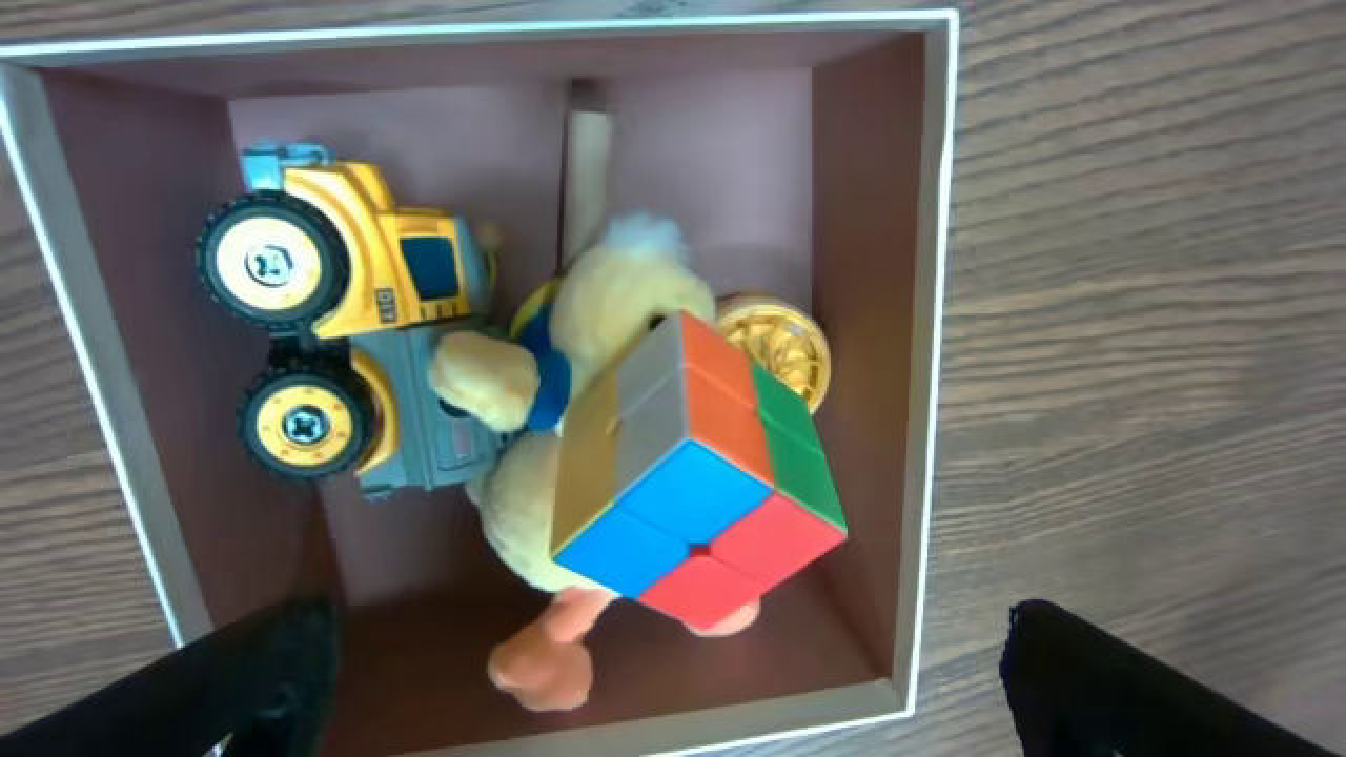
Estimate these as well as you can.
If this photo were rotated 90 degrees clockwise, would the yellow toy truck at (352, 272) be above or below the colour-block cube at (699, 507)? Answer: above
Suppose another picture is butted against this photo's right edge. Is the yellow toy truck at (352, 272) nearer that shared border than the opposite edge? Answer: no
